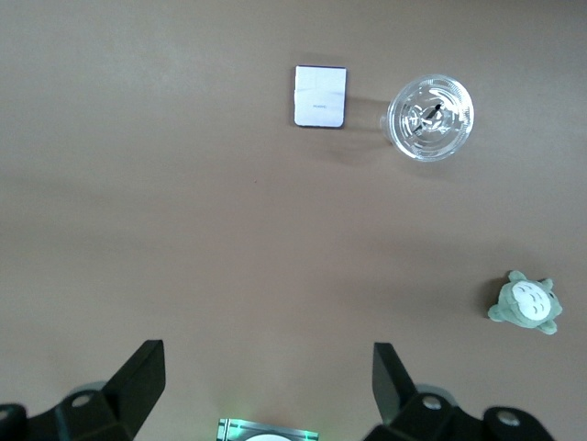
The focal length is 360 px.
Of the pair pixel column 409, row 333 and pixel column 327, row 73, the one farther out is pixel column 409, row 333.
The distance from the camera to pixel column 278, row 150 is 56.3 cm.
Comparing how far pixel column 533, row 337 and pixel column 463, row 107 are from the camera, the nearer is pixel column 463, row 107.
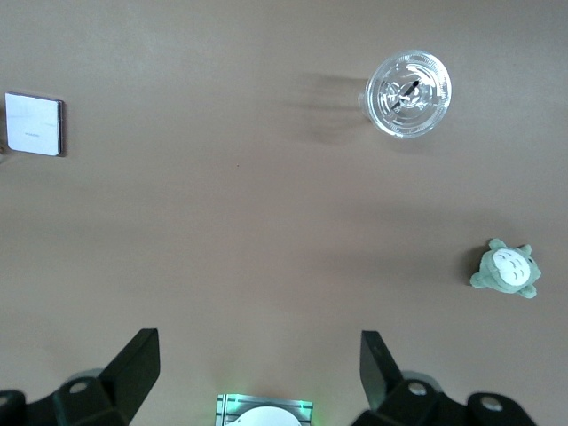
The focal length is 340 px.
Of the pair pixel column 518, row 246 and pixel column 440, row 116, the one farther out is pixel column 518, row 246.
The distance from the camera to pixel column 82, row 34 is 50.2 cm.
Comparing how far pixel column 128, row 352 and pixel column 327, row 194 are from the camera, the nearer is pixel column 128, row 352.
